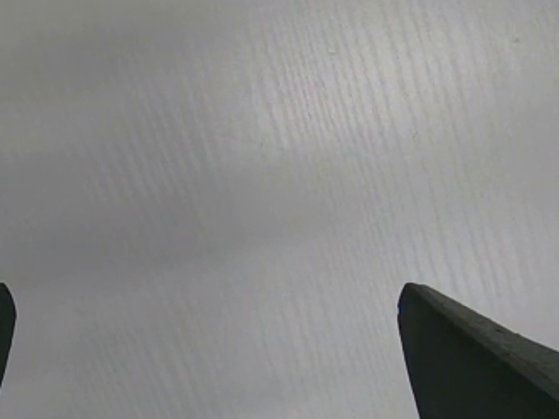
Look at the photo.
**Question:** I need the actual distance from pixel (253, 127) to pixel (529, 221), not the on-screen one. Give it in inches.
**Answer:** 4.2 in

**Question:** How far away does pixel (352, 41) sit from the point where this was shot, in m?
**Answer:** 0.229 m

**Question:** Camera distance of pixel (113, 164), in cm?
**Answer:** 22.4 cm

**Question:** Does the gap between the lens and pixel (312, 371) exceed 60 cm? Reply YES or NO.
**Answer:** NO

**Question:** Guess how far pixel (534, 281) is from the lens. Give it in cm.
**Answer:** 25.0 cm

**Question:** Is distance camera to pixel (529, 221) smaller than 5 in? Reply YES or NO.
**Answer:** NO

